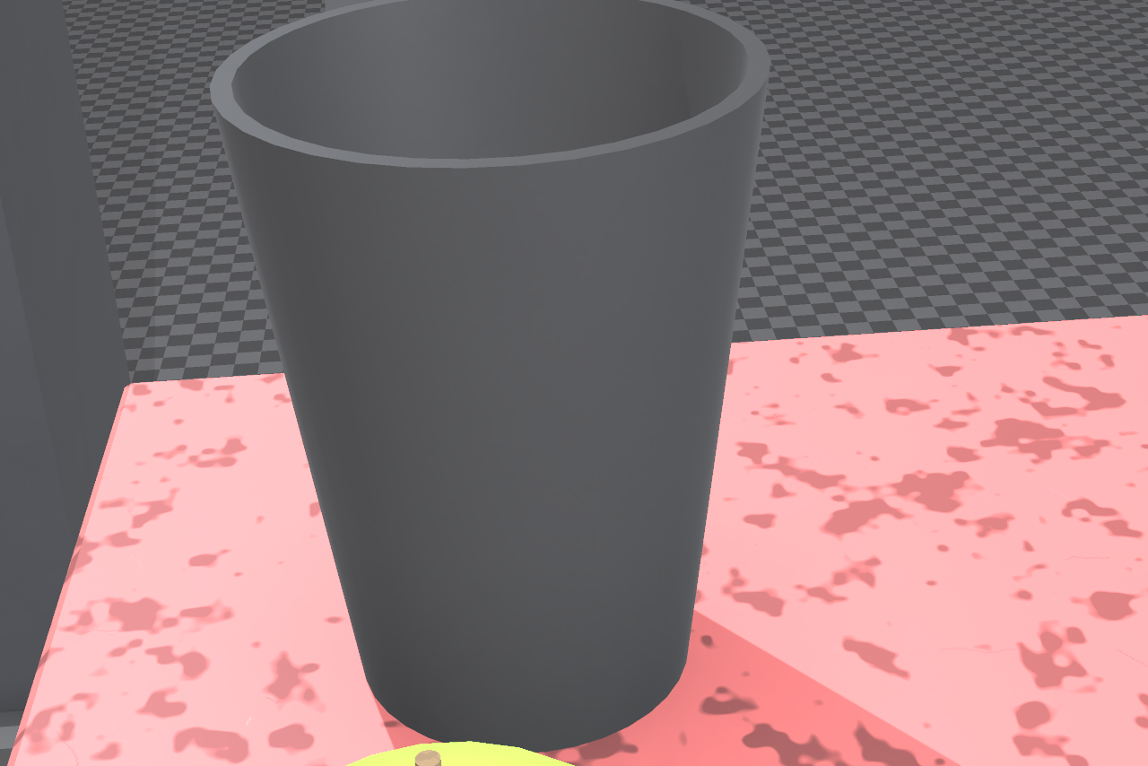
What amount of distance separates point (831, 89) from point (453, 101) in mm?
3031

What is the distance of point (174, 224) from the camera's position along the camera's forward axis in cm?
277.5

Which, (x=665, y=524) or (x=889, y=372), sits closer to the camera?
(x=665, y=524)

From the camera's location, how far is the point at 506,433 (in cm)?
23.5

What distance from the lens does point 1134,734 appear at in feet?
0.887

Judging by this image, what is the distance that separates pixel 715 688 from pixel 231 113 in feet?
0.400

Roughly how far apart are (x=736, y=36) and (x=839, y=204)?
2.544 meters

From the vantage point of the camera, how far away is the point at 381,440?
241 millimetres

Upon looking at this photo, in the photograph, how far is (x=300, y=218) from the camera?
0.225 m

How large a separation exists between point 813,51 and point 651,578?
10.737 feet

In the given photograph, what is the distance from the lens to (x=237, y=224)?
9.076 feet

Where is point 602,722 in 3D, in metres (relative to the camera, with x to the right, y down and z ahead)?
(0.004, 0.053, 0.272)

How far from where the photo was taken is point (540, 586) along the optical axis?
251mm

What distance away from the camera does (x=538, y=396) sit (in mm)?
232

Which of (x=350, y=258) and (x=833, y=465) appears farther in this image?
(x=833, y=465)

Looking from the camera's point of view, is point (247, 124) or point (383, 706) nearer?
point (247, 124)

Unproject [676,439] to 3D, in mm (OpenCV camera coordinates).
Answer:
(15, 8, 249)
